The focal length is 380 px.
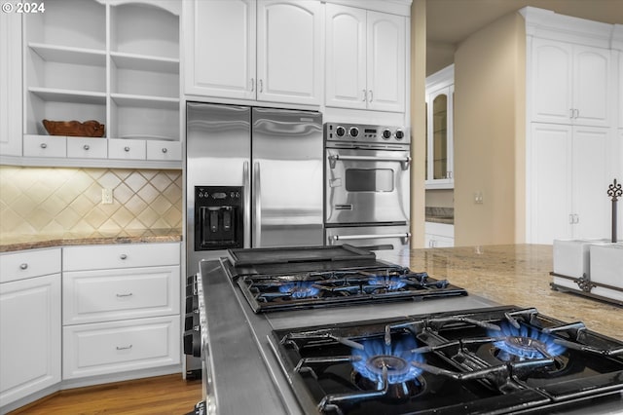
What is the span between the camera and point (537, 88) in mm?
3516

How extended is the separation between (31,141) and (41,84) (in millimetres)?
523

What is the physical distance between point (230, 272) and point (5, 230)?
2294 millimetres

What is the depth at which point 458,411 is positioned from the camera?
37 centimetres

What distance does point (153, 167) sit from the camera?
8.68 feet

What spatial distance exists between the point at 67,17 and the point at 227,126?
1.48 metres

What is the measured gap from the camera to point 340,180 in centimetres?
270

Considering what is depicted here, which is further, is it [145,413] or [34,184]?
[34,184]

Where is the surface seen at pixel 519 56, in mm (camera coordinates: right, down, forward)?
(1875, -1357, 3428)

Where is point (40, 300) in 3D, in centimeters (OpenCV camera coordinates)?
(-151, 52, 212)

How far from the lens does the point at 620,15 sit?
11.5ft

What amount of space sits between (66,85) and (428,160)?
13.1 feet

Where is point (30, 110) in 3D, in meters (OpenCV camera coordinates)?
(-1.80, -0.62, 2.43)

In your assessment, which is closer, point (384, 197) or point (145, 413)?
point (145, 413)

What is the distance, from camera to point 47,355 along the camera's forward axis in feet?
7.09

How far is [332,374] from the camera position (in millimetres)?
480

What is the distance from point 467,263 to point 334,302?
29.1 inches

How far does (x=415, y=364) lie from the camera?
0.46 meters

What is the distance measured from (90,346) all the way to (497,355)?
2.46 meters

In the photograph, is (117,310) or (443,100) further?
(443,100)

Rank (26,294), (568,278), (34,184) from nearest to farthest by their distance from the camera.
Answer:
(568,278)
(26,294)
(34,184)

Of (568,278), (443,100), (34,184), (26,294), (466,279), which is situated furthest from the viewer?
(443,100)

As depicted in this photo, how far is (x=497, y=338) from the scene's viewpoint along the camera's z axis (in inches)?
22.0
